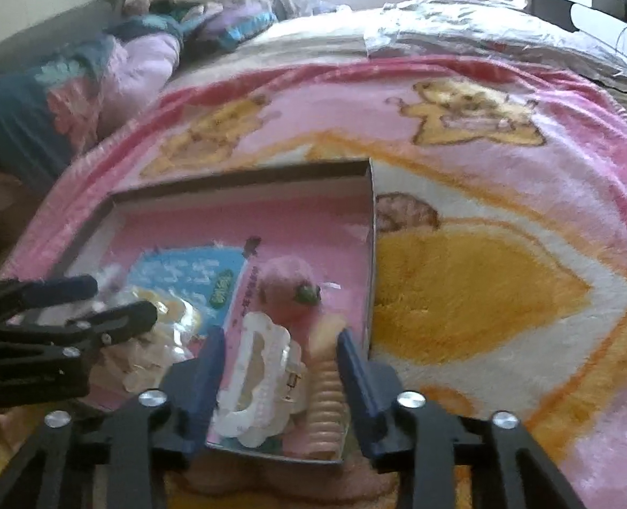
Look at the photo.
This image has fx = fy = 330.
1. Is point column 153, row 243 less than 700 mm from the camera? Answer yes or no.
Yes
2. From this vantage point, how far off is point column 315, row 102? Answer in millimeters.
453 mm
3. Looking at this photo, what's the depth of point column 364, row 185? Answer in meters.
0.271 m
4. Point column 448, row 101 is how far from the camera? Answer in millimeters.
383 mm
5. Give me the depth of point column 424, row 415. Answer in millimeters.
73 mm
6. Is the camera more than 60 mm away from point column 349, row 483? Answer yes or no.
Yes
